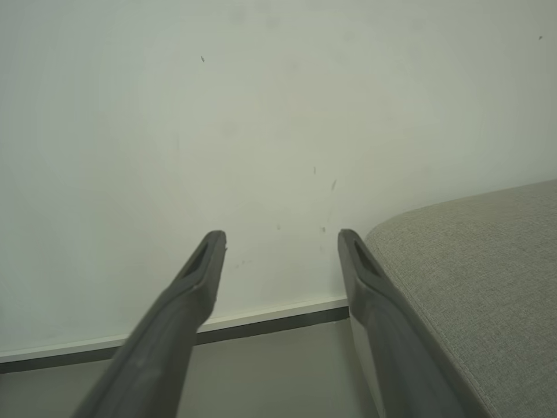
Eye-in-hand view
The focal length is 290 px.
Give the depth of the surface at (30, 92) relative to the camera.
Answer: I'd estimate 45.6 centimetres.
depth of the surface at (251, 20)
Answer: The surface at (251, 20) sits about 42.8 centimetres away.
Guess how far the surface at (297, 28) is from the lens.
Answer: About 43.4 centimetres from the camera.
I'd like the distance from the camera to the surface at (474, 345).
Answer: 20.5 centimetres.
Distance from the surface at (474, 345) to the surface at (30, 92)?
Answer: About 67.5 centimetres, straight-line.
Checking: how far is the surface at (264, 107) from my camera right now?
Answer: Roughly 47.5 centimetres from the viewpoint.
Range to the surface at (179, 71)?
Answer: 45.2 centimetres or so.
